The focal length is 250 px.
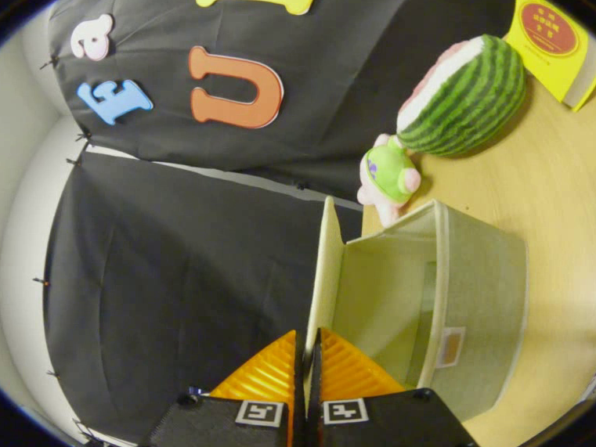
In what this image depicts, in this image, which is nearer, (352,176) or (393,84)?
(393,84)

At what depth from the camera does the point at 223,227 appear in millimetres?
1004

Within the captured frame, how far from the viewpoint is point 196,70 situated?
1.693 feet

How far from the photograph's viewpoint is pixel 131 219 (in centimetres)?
92.2

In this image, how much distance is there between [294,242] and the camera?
1.047 m

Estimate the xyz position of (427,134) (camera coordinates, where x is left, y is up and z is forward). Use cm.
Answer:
(-19.3, 15.5, 32.1)

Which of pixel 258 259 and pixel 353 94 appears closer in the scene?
pixel 353 94

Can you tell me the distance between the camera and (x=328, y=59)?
0.454 meters

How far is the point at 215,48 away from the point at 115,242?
93.7 centimetres

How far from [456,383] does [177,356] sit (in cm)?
105.6

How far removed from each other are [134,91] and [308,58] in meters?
0.576

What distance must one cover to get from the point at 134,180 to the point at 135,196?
89 mm

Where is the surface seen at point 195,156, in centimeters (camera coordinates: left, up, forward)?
(39.2, 29.4, 87.5)

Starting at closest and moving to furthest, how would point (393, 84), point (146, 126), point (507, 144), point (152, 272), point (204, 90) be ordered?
1. point (507, 144)
2. point (393, 84)
3. point (204, 90)
4. point (146, 126)
5. point (152, 272)

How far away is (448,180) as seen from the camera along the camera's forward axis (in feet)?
1.366

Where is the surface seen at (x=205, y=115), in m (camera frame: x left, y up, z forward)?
(0.292, 0.388, 0.685)

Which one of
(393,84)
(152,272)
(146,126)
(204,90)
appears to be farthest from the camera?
(152,272)

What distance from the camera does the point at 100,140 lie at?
2.682 feet

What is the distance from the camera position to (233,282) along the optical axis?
3.162 ft

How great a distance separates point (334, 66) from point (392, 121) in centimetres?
23.6

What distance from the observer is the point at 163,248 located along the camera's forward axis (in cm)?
93.0

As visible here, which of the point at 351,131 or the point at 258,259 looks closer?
the point at 351,131

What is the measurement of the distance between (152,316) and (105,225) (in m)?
0.505
